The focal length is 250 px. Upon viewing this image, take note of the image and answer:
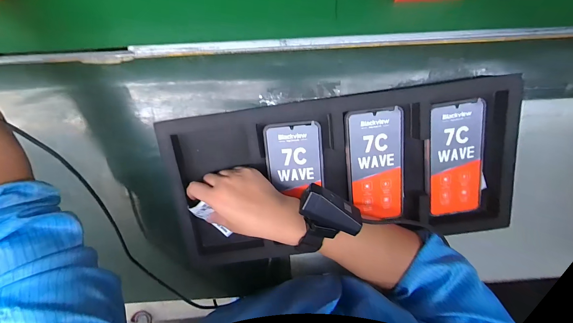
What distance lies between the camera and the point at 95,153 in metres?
0.371

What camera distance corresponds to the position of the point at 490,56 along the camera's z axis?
37.4cm

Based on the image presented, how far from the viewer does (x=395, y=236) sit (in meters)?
0.314

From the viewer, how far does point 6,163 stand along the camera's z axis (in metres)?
0.260

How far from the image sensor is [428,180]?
366 mm

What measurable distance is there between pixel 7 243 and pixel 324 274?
1.178 feet

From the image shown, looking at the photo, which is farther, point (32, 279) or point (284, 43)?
point (284, 43)

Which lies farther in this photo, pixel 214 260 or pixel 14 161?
pixel 214 260

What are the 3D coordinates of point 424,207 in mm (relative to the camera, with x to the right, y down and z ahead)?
(201, 67, 371)

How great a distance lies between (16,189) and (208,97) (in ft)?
0.727

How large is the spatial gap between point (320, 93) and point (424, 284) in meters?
0.271

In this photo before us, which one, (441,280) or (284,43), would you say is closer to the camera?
(441,280)

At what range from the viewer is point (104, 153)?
1.219ft

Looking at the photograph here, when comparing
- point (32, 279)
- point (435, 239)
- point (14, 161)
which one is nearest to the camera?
point (32, 279)

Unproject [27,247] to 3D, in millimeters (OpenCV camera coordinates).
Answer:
(-226, 75, 221)

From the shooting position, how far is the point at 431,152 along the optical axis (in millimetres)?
354

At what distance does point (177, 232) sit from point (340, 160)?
264 millimetres

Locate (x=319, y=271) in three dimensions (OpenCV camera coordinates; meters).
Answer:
(0.052, 0.172, 0.396)

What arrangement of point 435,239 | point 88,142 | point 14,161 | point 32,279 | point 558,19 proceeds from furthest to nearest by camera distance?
1. point 558,19
2. point 88,142
3. point 435,239
4. point 14,161
5. point 32,279

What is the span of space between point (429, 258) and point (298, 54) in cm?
31.0

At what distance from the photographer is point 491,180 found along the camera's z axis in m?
0.366

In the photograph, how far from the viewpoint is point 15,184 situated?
0.243 meters
